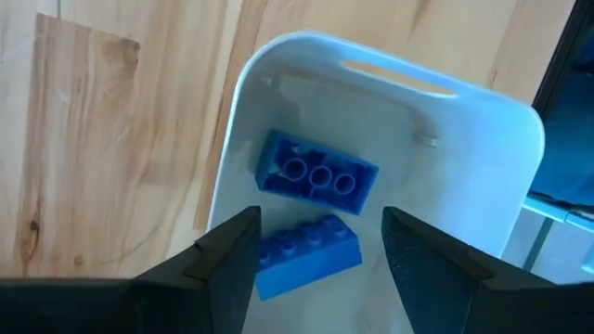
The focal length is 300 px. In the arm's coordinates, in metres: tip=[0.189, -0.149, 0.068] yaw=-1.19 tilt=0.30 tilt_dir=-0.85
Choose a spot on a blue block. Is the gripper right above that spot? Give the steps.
Blue block: at (306, 172)
Spot straight below the gripper: (287, 178)
Error right in the image ≈ 0.011 m
Error up in the image ≈ 0.003 m
Image right, in the arm's axes = (cos(yaw), sin(yaw)) = (cos(-1.19), sin(-1.19)) = (0.372, -0.928)
Image up, in the arm's axes = (-sin(yaw), cos(yaw)) = (0.928, 0.372)
Move = error right × image right + error up × image up = 0.011 × (0.372, -0.928) + 0.003 × (0.928, 0.372) = (0.007, -0.009) m
Goal = tip + move = (0.189, -0.149) + (0.007, -0.009) = (0.196, -0.158) m
Length of the move = √(0.007² + (-0.009)²) = 0.011 m
Lined up (within 0.02 m)? 0.011 < 0.02, so yes
